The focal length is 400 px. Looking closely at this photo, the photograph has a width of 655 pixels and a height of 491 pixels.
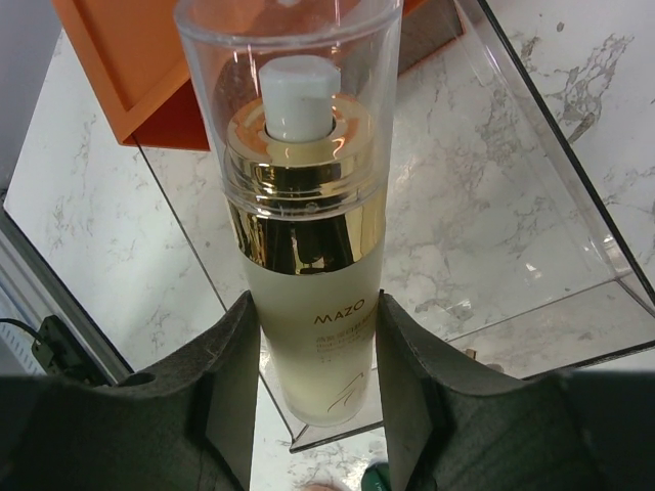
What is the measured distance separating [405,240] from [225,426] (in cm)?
22.3

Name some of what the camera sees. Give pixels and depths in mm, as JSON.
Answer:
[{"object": "drawer", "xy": [481, 235], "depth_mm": 267}, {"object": "bottle", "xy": [307, 257], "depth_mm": 105}]

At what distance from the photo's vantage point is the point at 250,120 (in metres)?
0.091

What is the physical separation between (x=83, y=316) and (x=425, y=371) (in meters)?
0.499

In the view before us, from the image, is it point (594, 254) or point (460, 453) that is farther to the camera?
point (594, 254)

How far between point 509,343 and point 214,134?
24.5cm

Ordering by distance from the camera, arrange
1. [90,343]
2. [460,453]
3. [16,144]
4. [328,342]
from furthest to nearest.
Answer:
[16,144] → [90,343] → [328,342] → [460,453]

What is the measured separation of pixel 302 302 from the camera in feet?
0.380

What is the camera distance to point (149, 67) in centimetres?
18.1

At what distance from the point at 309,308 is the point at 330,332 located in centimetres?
1.4

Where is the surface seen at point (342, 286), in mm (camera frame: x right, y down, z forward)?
(5, 11, 114)

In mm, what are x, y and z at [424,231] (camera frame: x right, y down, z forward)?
(70, -11, 284)

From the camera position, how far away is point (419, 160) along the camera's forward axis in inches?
10.95

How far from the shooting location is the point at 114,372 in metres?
0.455

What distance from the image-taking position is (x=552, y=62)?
0.778ft

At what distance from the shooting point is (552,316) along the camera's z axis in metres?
0.256

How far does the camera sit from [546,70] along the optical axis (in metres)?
0.239

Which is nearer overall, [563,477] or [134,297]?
[563,477]
